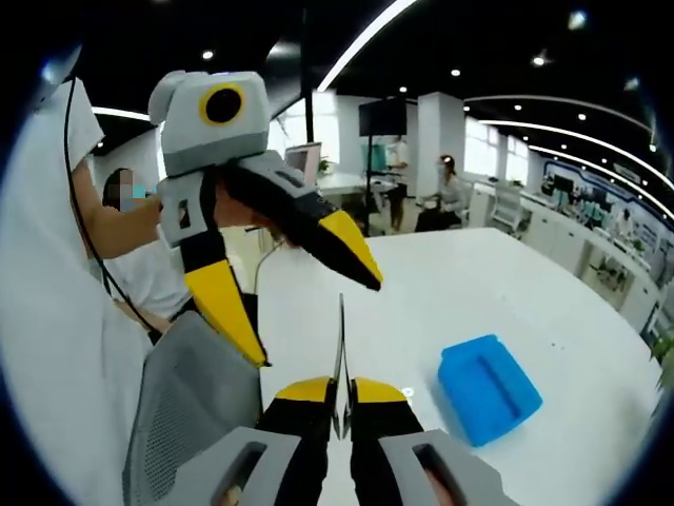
**Question:** Which one is more in the foreground, the point at column 359, row 240 or the point at column 331, row 103? Answer in a sentence.
**Answer:** In the depth comparison of the point at column 359, row 240 and the point at column 331, row 103, the closer one is the point at column 359, row 240.

**Question:** Which one is more in the foreground, the point at column 458, row 151 or the point at column 373, row 376? Answer in a sentence.
**Answer:** In the depth comparison of the point at column 458, row 151 and the point at column 373, row 376, the closer one is the point at column 373, row 376.

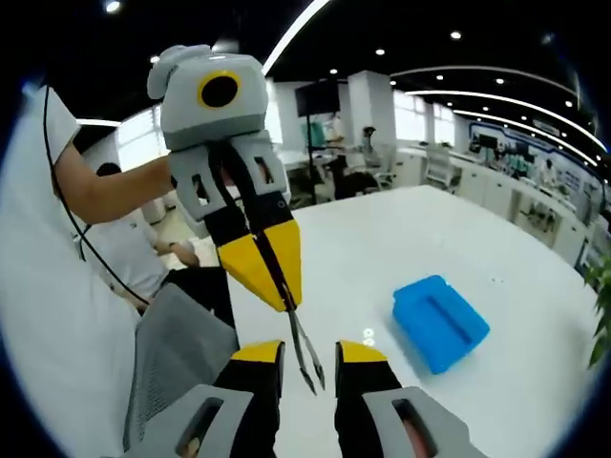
**Question:** Which one is more in the foreground, the point at column 331, row 183 or the point at column 444, row 299? Answer in a sentence.
**Answer:** In the depth comparison of the point at column 331, row 183 and the point at column 444, row 299, the closer one is the point at column 444, row 299.

**Question:** Which one is more in the foreground, the point at column 298, row 239 or the point at column 422, row 176? Answer in a sentence.
**Answer:** In the depth comparison of the point at column 298, row 239 and the point at column 422, row 176, the closer one is the point at column 298, row 239.

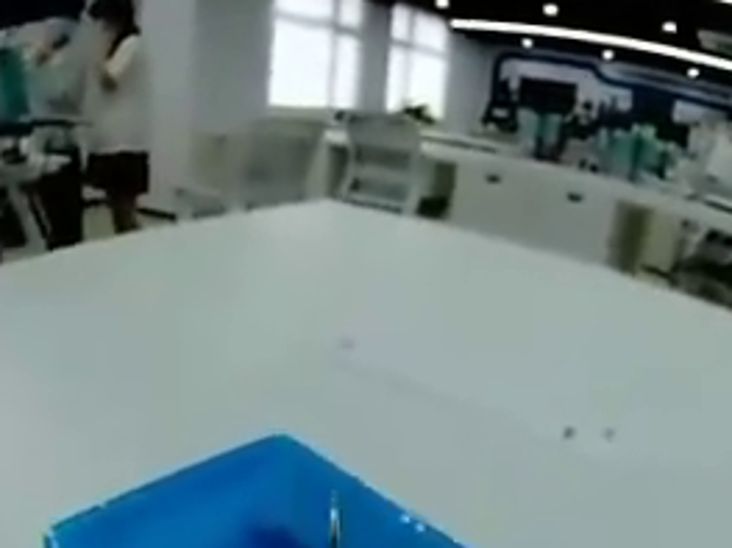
**Question:** Which one is more in the foreground, the point at column 725, row 40 or the point at column 371, row 212? Answer in a sentence.
**Answer:** In the depth comparison of the point at column 725, row 40 and the point at column 371, row 212, the closer one is the point at column 371, row 212.

**Question:** Which one is more in the foreground, the point at column 691, row 510 or the point at column 699, row 62? Answer in a sentence.
**Answer:** In the depth comparison of the point at column 691, row 510 and the point at column 699, row 62, the closer one is the point at column 691, row 510.

